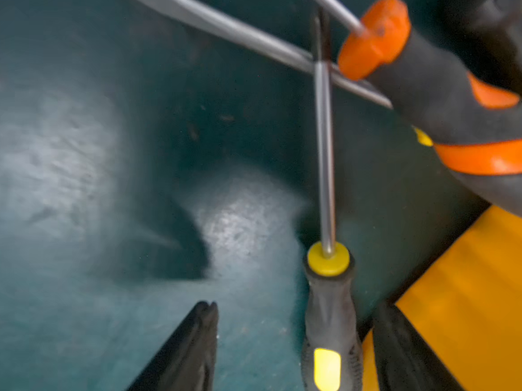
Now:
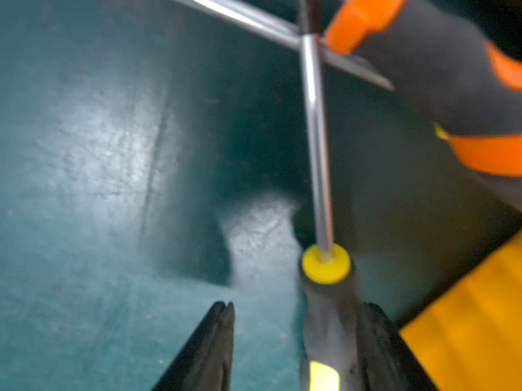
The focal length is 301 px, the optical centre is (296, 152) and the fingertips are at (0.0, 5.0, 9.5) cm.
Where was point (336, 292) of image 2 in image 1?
[339, 282]
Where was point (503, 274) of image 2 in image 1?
[469, 254]
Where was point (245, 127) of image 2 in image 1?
[256, 141]
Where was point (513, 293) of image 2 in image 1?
[478, 269]
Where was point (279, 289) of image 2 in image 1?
[281, 287]
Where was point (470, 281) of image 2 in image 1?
[443, 262]
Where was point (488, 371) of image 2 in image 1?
[463, 334]
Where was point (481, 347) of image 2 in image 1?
[456, 317]
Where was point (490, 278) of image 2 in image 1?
[458, 258]
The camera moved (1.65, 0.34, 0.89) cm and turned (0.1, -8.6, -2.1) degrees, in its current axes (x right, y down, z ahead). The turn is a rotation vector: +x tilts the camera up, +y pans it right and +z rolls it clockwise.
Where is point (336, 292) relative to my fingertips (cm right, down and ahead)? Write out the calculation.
Match in image 1: (339, 282)
Lens distortion: small
Without the rotation = (339, 282) rotated by (-0.1, 8.6, 2.1) degrees = (381, 289)
Disparity in x = 381 − 336 = 45 px
Pixels from centre = 381 − 296 = 85 px
Depth = (focal length × move right − pixels from centre × move ahead) ÷ disparity = (301 × 1.65 − 85 × 0.89) ÷ 45 = (496.65 − 75.65) ÷ 45 = 421 ÷ 45 = 9.4 cm
Right of the camera ≈ 1.3 cm
Down from the camera ≈ 4.1 cm
From the fingertips = (right, down, depth) − fingertips = (1.3, 4.1, 9.4) − (0.0, 5.0, 9.5) = (1.3, -0.9, -0.1) cm
Would the fingertips close on that exact spot? yes
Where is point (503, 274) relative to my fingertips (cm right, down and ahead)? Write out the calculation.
Match in image 1: (469, 254)
Lens distortion: small
Without the rotation = (469, 254) rotated by (-0.1, 8.6, 2.1) degrees = (531, 273)
Disparity in x = 531 − 503 = 28 px
Pixels from centre = 531 − 296 = 235 px
Depth = (focal length × move right − pixels from centre × move ahead) ÷ disparity = (301 × 1.65 − 235 × 0.89) ÷ 28 = (496.65 − 209.15) ÷ 28 = 287.5 ÷ 28 = 10.3 cm
Right of the camera ≈ 7.1 cm
Down from the camera ≈ 3.9 cm
From the fingertips = (right, down, depth) − fingertips = (7.1, 3.9, 10.3) − (0.0, 5.0, 9.5) = (7.1, -1.1, 0.8) cm
Would the fingertips close on that exact spot? no
